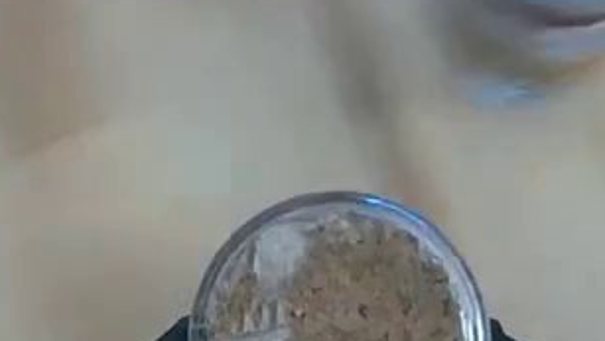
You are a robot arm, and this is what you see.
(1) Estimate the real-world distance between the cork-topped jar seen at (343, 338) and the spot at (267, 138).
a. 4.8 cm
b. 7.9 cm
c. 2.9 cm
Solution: b
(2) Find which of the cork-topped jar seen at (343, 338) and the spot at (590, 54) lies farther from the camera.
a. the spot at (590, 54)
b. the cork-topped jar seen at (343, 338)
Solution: a
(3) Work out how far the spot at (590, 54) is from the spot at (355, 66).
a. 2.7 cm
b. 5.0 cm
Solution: b
